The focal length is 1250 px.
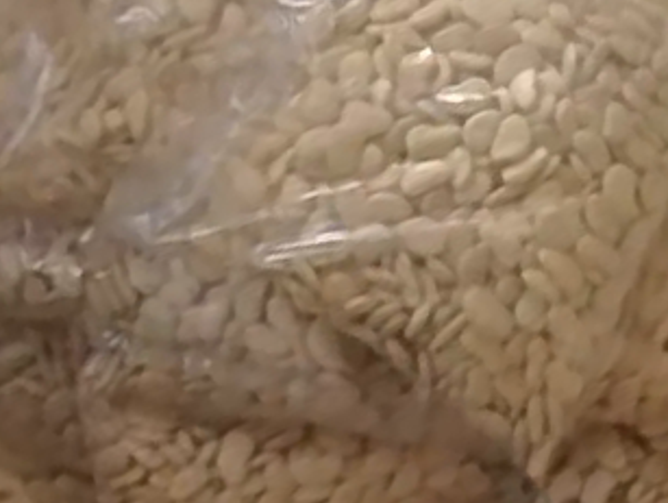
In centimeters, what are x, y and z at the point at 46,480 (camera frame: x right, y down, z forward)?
(-14.9, 11.9, 68.1)

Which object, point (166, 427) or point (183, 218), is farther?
point (166, 427)

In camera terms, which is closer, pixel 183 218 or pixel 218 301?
pixel 183 218

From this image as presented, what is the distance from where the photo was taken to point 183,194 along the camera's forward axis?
53.0cm

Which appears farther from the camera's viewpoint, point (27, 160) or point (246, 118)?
point (27, 160)

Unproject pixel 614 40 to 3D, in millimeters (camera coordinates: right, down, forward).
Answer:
(127, -96, 552)

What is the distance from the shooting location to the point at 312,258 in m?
0.53

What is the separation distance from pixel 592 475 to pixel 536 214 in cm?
14.6

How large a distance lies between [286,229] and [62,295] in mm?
147

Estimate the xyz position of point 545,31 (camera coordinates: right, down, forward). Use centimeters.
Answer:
(9.7, -10.1, 56.2)

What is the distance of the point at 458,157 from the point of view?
1.730ft

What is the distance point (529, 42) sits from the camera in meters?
0.56

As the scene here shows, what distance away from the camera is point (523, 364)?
51.6 cm

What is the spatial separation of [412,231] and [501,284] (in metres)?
0.04

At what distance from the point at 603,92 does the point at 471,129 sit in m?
0.06

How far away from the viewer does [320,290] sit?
531mm

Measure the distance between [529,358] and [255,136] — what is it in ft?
0.50

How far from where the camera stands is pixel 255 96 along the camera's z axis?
55.6cm

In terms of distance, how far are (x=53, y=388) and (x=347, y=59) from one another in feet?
0.80

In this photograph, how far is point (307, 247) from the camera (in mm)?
520

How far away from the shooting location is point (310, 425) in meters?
0.61
